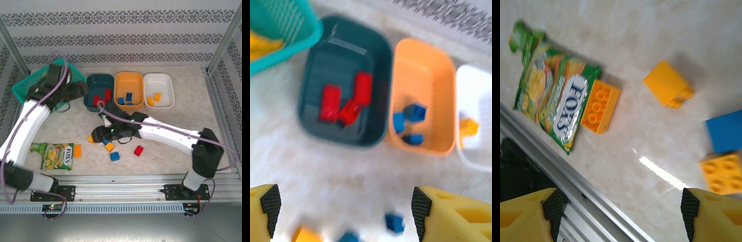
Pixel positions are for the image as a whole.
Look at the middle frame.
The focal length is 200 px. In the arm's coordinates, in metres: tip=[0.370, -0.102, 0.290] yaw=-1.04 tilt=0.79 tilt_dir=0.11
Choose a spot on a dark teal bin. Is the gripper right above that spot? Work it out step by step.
Dark teal bin: at (312, 65)
Going straight down, the gripper lands at: (285, 178)
Error right in the image: about 0.035 m
Error up in the image: about 0.220 m
Image right, in the arm's axes = (cos(yaw), sin(yaw)) = (cos(-1.04), sin(-1.04)) = (0.506, -0.862)
Image up, in the arm's axes = (-sin(yaw), cos(yaw)) = (0.862, 0.506)
Move = error right * image right + error up * image up = 0.035 * (0.506, -0.862) + 0.220 * (0.862, 0.506) = (0.207, 0.081) m
Target = tip + move = (0.370, -0.102) + (0.207, 0.081) = (0.577, -0.021) m
Length of the move = sqrt(0.207^2 + 0.081^2) = 0.222 m
Lined up (within 0.02 m)? 0.222 >= 0.02, so no
